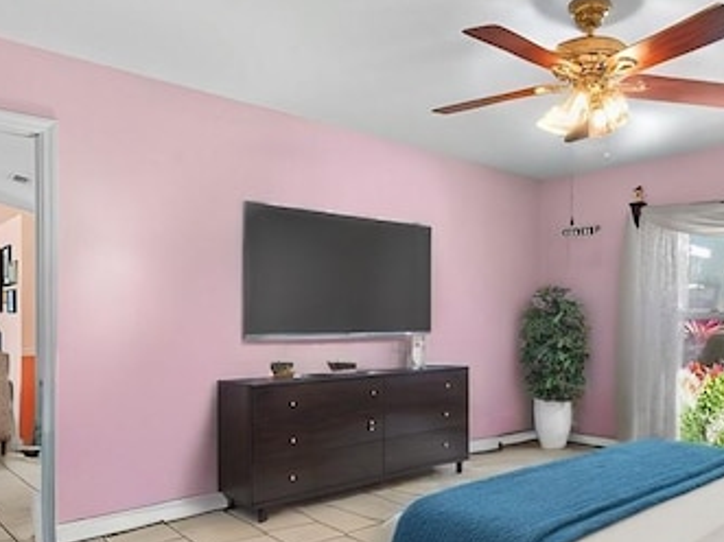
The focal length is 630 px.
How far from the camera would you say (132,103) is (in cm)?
378

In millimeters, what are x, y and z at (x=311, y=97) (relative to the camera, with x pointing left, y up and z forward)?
(274, 1029, 3990)

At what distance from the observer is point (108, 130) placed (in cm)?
369

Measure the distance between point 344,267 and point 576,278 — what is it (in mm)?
2325

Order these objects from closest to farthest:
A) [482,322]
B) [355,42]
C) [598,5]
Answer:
1. [598,5]
2. [355,42]
3. [482,322]

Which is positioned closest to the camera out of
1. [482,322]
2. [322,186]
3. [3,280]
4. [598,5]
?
[598,5]

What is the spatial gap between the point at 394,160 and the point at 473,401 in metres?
2.13

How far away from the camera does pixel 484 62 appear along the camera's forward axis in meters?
3.30

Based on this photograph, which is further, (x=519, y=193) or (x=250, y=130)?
(x=519, y=193)

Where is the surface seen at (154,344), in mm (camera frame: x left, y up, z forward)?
(1162, -436, 3748)

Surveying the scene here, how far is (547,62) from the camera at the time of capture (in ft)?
8.16

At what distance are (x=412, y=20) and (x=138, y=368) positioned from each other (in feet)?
7.71

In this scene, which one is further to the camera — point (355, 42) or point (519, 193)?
point (519, 193)

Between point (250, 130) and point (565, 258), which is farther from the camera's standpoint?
point (565, 258)

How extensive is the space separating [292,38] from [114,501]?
261 cm

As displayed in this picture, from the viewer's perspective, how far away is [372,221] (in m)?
4.72

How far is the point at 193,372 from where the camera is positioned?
3882 mm

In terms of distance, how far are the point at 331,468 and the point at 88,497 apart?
1331mm

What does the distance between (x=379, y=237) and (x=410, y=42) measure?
182 centimetres

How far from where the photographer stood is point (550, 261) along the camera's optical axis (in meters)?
5.83

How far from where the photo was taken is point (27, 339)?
20.8 feet

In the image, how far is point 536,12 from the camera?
9.03 feet

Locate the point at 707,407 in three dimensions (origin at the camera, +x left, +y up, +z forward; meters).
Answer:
(-2.77, -1.09, 4.62)
